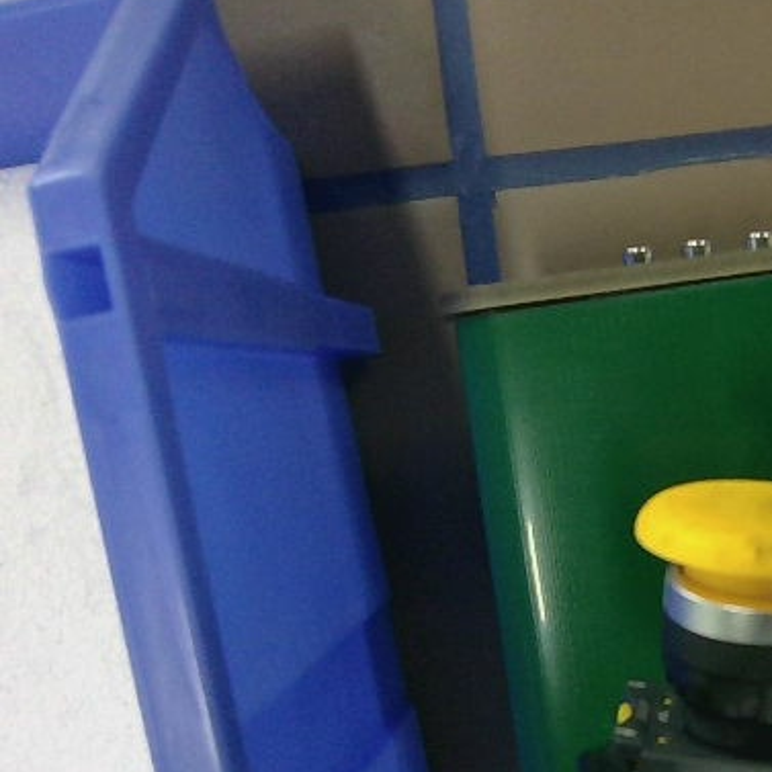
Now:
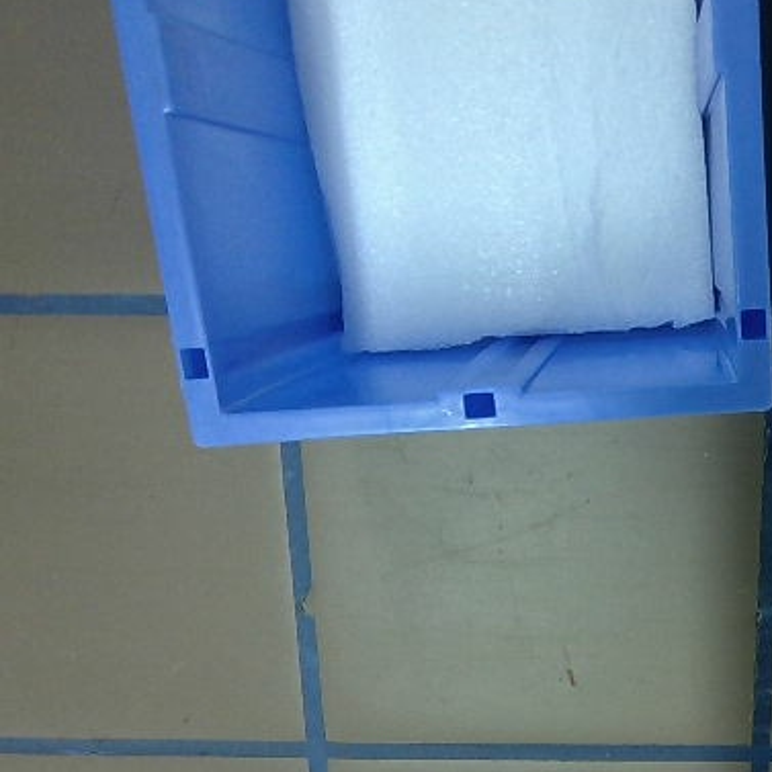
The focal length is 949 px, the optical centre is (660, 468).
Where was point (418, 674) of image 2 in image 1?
out of view
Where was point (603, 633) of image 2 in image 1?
out of view
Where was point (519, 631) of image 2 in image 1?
out of view
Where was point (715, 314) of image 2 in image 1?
out of view
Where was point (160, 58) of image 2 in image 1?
out of view
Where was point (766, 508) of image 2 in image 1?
out of view
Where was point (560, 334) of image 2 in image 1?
out of view
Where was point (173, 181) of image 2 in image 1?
out of view
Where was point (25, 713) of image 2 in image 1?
out of view
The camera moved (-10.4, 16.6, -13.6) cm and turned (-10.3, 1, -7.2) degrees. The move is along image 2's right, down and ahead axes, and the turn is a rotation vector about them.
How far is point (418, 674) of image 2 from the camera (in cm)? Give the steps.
Same point in image 1: out of view, so can't triangulate
Estimated depth ≈ 50.4 cm
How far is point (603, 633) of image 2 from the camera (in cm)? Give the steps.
Same point in image 1: out of view, so can't triangulate
Estimated depth ≈ 49.8 cm
